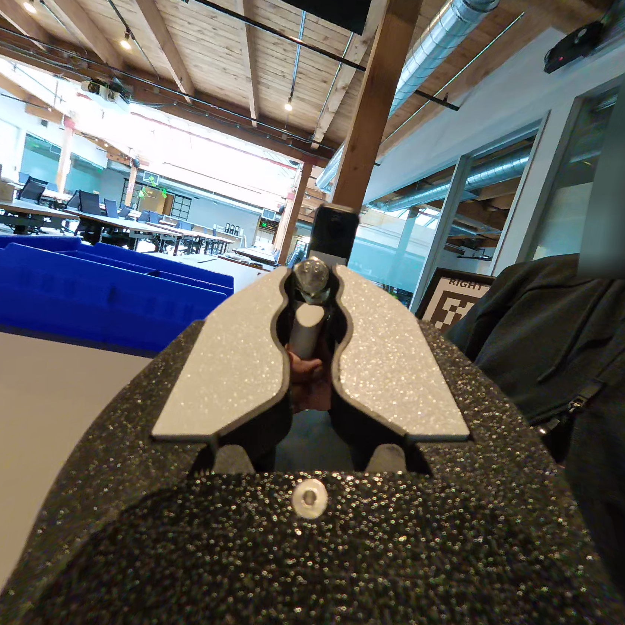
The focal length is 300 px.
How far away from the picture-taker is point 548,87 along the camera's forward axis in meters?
2.038

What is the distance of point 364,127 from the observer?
1661mm

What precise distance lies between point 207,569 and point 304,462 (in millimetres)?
260

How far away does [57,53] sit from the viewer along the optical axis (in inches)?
176.14

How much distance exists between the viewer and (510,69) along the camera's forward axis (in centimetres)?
247.5

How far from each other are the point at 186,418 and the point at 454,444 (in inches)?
2.29

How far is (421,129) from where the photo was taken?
3.902 meters

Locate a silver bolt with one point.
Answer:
(310,283)

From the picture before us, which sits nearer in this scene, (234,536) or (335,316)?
(234,536)

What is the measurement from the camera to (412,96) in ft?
11.725

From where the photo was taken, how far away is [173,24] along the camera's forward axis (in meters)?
3.683

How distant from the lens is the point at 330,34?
3116 millimetres

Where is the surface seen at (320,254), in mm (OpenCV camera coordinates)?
(9, -61, 309)

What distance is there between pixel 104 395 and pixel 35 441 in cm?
7.3

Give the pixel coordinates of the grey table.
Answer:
(32, 383)

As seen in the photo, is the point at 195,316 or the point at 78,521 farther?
the point at 195,316

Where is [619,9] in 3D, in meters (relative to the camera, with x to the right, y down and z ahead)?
(1.800, -1.776, 1.645)

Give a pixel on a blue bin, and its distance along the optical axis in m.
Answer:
(91, 286), 0.372 m

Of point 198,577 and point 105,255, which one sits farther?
point 105,255

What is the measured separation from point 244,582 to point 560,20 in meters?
3.059
